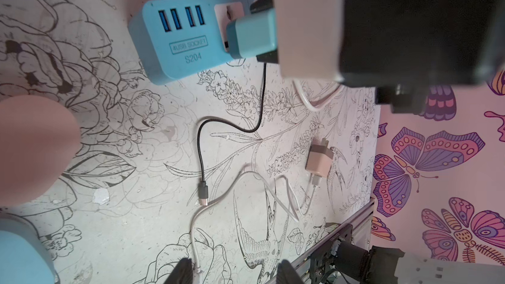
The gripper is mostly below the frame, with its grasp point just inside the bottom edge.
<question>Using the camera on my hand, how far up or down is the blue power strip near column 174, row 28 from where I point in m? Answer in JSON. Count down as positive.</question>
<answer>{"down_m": -0.099}</answer>
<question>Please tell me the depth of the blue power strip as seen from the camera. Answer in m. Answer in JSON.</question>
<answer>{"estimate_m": 0.146}</answer>
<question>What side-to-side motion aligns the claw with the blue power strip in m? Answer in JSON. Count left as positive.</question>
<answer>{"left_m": 0.044}</answer>
